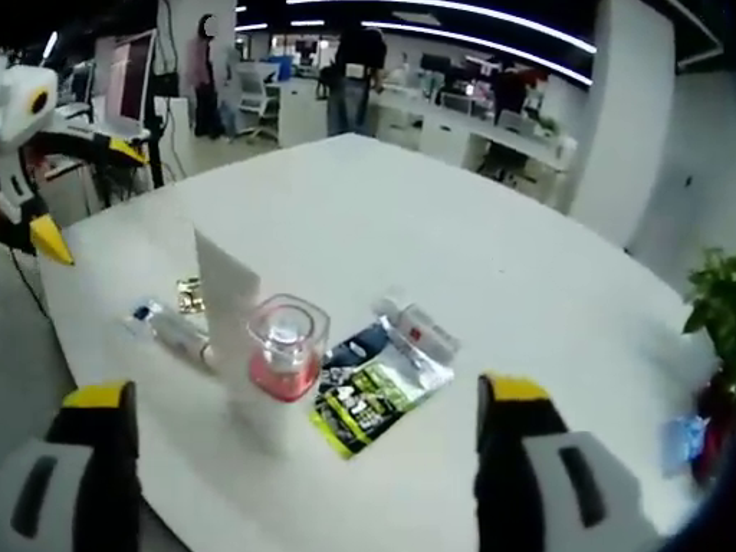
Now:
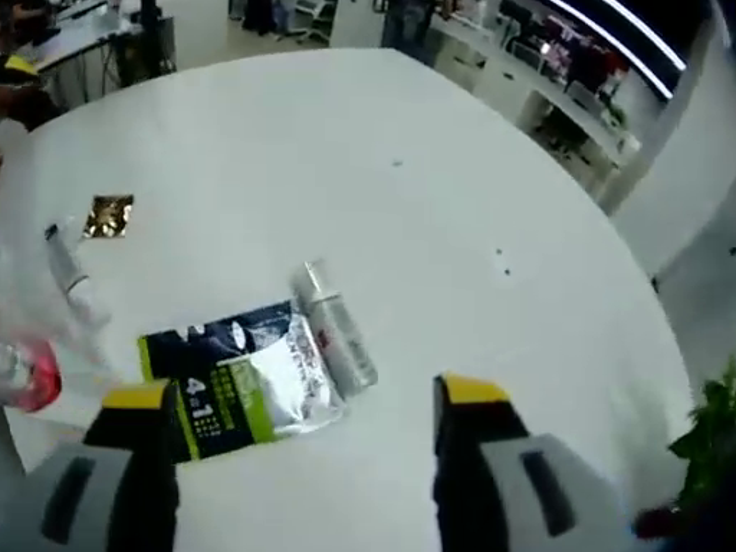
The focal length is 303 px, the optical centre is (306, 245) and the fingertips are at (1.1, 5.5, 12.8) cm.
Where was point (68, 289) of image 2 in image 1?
[200, 349]
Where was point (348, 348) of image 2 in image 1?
[434, 332]
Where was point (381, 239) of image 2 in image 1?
[415, 270]
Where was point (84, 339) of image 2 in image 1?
[224, 391]
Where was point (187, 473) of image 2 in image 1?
[365, 460]
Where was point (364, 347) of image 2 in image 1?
[442, 328]
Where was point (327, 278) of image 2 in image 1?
[400, 296]
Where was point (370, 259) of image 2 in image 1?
[414, 284]
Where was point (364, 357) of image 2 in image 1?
[445, 334]
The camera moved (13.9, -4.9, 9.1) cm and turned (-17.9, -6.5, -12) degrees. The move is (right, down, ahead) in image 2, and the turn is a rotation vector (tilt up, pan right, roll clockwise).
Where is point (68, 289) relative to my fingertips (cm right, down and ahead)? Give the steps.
Same point in image 1: (200, 349)
Lens distortion: too large to triangulate
Depth by eye ≈ 21.4 cm
Right of the camera ≈ -22.1 cm
Down from the camera ≈ 4.1 cm
Offset = (right, down, depth) − fingertips = (-22.1, 4.1, 21.4) − (1.1, 5.5, 12.8) = (-23.2, -1.4, 8.6) cm
Between the fingers? no
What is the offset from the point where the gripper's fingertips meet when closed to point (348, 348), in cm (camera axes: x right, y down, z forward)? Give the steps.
Same point in image 1: (434, 332)
Lens distortion: too large to triangulate
Depth by eye ≈ 22.8 cm
Right of the camera ≈ 3.3 cm
Down from the camera ≈ 8.2 cm
Offset = (right, down, depth) − fingertips = (3.3, 8.2, 22.8) − (1.1, 5.5, 12.8) = (2.2, 2.7, 10.0) cm
Between the fingers? no
